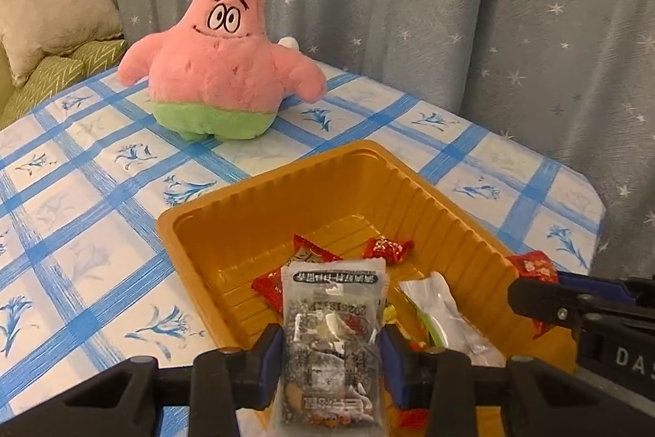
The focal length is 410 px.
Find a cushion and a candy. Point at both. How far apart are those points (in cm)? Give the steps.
Cushion: pixel (51, 4), depth: about 89.0 cm
Candy: pixel (382, 246), depth: about 35.5 cm
Difference in the image plane: about 119.2 cm
Depth difference = 89.0 - 35.5 = 53.5 cm
Distance = sqrt(difference in the image plane^2 + depth difference^2) = sqrt(119.2^2 + 53.5^2) = 130.7 cm
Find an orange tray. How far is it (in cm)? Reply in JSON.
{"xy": [339, 198], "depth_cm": 38.8}
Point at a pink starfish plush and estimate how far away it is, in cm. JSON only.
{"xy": [219, 78], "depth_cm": 39.5}
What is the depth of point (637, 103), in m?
0.43
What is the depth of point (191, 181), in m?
0.43
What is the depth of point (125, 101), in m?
0.56
